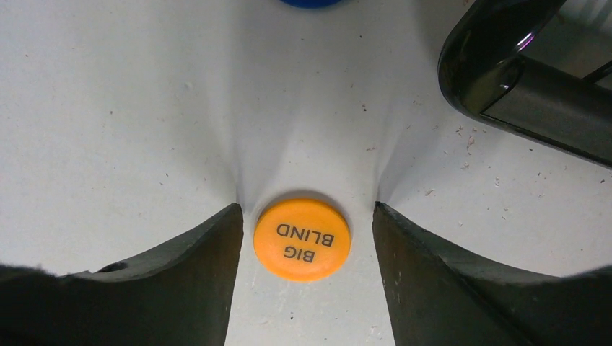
Q: If I wanted my jaws lined up with the orange BIG BLIND button, how far would I slide sideways?
A: 0.1 in left.
Q: Need depth of the orange BIG BLIND button from the camera.
[1] 5.9 in
[2] 8.8 in
A: [1]
